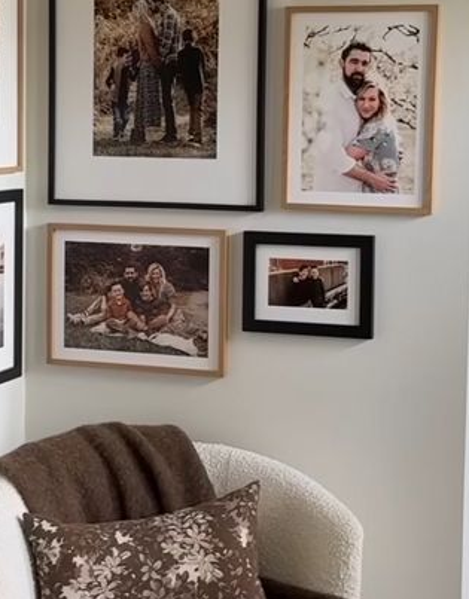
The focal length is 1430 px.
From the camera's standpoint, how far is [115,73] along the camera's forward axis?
307 cm

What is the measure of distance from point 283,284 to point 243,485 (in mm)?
429

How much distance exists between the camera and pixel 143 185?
122 inches

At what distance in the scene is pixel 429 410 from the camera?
2970mm

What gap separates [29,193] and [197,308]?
46 cm

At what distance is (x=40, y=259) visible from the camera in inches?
125

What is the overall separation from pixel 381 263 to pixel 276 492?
516 mm

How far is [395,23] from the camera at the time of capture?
9.50 feet

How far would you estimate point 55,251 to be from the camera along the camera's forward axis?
315cm

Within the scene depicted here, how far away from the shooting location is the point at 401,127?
2925 millimetres

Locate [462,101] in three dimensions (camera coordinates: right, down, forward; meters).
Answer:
(0.46, -0.40, 2.90)

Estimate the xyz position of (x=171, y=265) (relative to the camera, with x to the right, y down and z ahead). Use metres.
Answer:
(-0.14, -0.07, 3.10)

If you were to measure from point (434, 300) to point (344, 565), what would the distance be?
22.2 inches

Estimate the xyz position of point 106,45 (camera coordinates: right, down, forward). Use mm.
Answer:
(-276, -550, 3065)

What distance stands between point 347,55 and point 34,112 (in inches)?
27.8

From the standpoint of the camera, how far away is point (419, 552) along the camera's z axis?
3.01 m

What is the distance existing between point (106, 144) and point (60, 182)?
14 cm

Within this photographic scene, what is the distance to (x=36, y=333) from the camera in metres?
3.20
